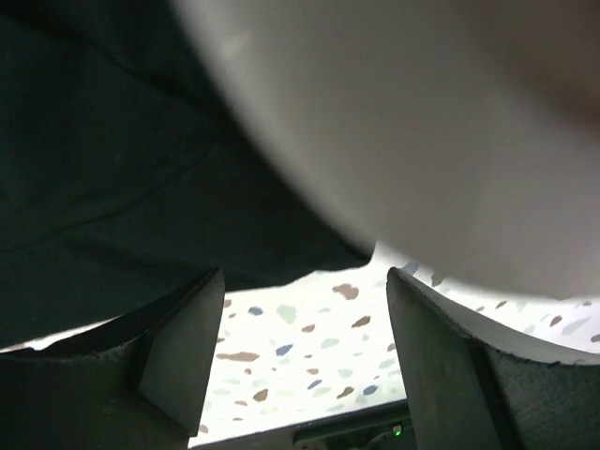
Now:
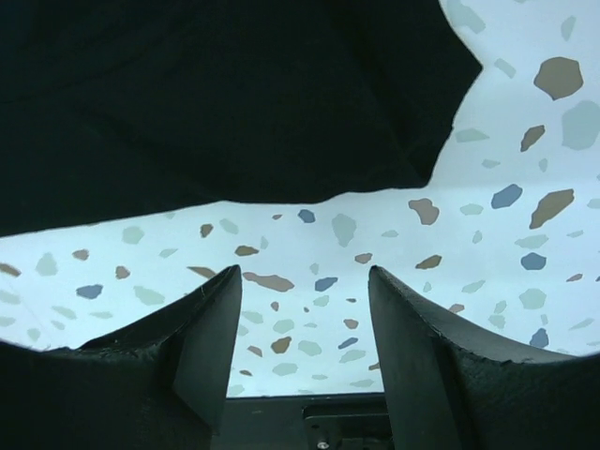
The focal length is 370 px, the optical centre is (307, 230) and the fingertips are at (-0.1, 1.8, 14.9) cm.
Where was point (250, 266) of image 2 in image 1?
[221, 349]
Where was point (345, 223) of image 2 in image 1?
[287, 310]
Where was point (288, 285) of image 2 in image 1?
[254, 356]
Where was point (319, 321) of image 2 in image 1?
[286, 374]
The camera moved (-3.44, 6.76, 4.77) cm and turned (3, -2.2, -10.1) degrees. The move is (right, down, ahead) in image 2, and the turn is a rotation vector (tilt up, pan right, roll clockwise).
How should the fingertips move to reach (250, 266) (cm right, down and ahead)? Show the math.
Match in image 1: (221, 349)
Lens distortion: small
Without the rotation = (221, 349) rotated by (-3, 2.2, 10.1) degrees = (213, 353)
Parallax in y = 353 - 266 = 87 px
Pixels from centre = 353 - 230 = 123 px
Depth = (focal length * move down - pixels from centre * move ahead) / parallax = (370 * 6.76 - 123 * 4.77) / 87 = (2501.2 - 586.71) / 87 = 1914.49 / 87 = 22.0 cm
Right of the camera = (x - centre x) * depth / focal length = (250 - 307) * 22.0 / 370 = -3.4 cm
Down from the camera = (y - centre y) * depth / focal length = (266 - 230) * 22.0 / 370 = 2.1 cm
From the fingertips = (right, down, depth) - fingertips = (-3.4, 2.1, 22.0) - (-0.1, 1.8, 14.9) = (-3.3, 0.3, 7.1) cm
Is that point where the fingertips would close? no
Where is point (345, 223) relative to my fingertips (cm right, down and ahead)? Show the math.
Match in image 1: (287, 310)
Lens distortion: small
Without the rotation = (287, 310) rotated by (-3, 2.2, 10.1) degrees = (285, 327)
Parallax in y = 327 - 223 = 104 px
Pixels from centre = 327 - 230 = 97 px
Depth = (focal length * move down - pixels from centre * move ahead) / parallax = (370 * 6.76 - 97 * 4.77) / 104 = (2501.2 - 462.69) / 104 = 2038.51 / 104 = 19.6 cm
Right of the camera = (x - centre x) * depth / focal length = (345 - 307) * 19.6 / 370 = 2.0 cm
Down from the camera = (y - centre y) * depth / focal length = (223 - 230) * 19.6 / 370 = -0.4 cm
From the fingertips = (right, down, depth) - fingertips = (2.0, -0.4, 19.6) - (-0.1, 1.8, 14.9) = (2.1, -2.2, 4.7) cm
Is that point where the fingertips would close? no
